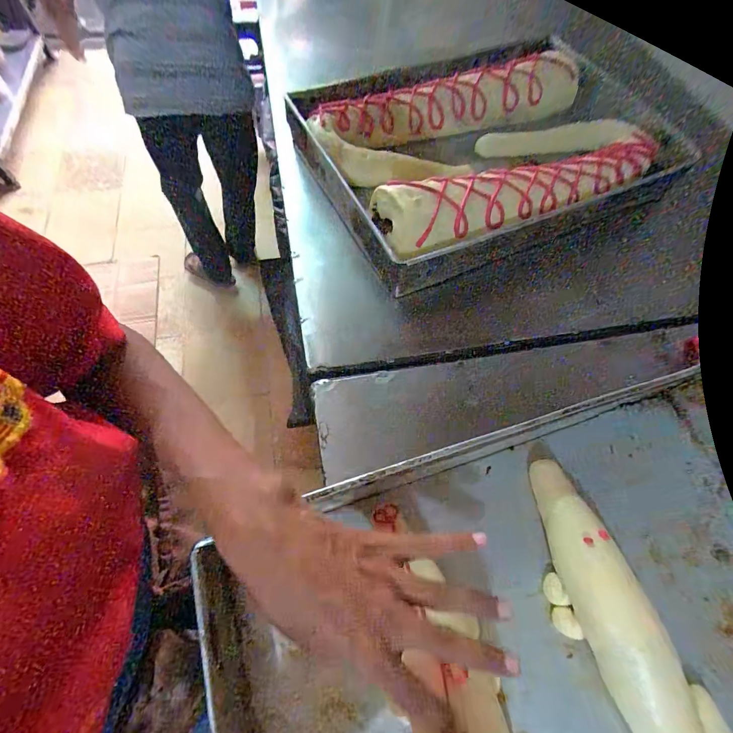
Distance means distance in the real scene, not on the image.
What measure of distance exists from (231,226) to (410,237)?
1.326 m

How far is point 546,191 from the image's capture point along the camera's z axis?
538 mm

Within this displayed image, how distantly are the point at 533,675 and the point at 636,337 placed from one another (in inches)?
15.35

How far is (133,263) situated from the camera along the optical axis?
173.8cm

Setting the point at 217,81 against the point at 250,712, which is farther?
the point at 217,81

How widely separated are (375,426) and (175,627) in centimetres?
24.4

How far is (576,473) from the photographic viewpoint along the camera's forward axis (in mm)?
387

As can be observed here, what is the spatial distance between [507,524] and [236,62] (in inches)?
54.18

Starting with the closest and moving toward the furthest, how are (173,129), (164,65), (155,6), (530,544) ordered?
(530,544) < (155,6) < (164,65) < (173,129)

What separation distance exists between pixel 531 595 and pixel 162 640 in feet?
1.018

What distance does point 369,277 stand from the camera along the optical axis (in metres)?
0.488

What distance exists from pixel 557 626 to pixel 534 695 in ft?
0.182

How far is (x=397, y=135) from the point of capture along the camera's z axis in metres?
0.621

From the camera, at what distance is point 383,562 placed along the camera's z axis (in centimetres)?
24.5

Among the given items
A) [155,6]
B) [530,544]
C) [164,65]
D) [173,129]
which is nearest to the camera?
[530,544]

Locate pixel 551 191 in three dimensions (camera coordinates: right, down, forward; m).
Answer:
(0.260, -0.247, 0.542)

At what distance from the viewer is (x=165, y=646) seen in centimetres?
29.9

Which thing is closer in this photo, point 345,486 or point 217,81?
point 345,486

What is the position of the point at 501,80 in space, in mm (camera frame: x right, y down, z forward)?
(225, -476, 641)

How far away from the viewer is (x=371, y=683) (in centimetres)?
30.9

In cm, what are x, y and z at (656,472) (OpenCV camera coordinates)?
(29.8, 10.9, 39.5)

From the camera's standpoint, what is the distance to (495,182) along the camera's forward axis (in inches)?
19.95

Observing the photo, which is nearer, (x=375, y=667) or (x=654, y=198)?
(x=375, y=667)
